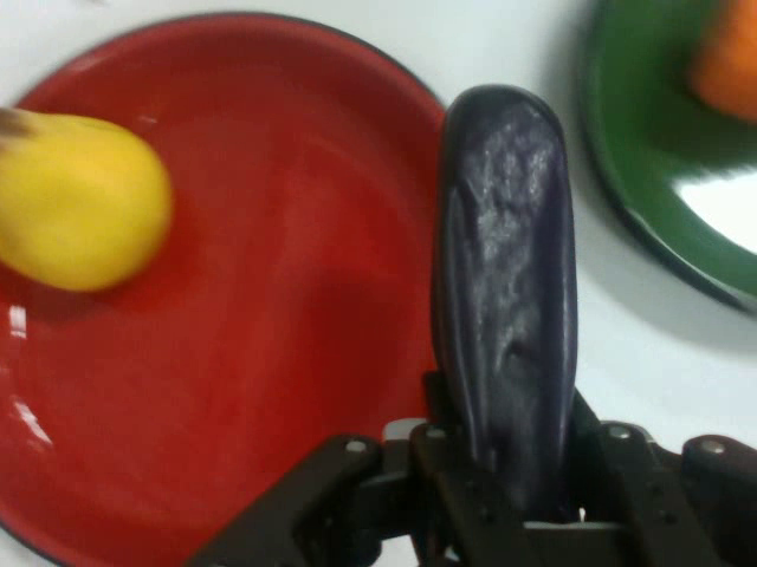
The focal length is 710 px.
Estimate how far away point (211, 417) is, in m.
0.311
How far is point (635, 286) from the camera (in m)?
0.313
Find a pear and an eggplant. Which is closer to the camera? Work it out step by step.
Pear: pixel (72, 201), depth ≈ 27.2 cm
Eggplant: pixel (508, 297), depth ≈ 15.3 cm
Depths: 15.3 < 27.2
Closer: eggplant
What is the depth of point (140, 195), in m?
0.286
